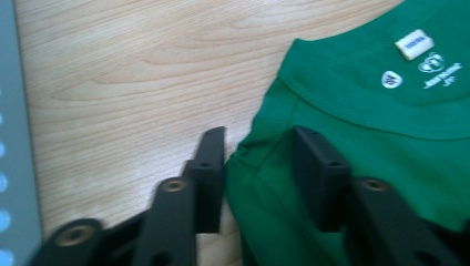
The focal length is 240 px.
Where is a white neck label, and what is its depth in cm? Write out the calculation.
Position in the image: (415, 44)
Opposite edges: (408, 34), (421, 54)
Span in pixels = sqrt((421 - 408)**2 + (54 - 34)**2) = 24 px
Actual span ~ 1.2 cm
Distance from the camera = focal length * actual span / span in pixels = 240 * 1.2 / 24 = 12.0 cm
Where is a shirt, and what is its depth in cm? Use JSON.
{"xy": [376, 128], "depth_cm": 9.9}
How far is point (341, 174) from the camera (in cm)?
7.1
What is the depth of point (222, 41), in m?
0.14
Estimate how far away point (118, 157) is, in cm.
11.6
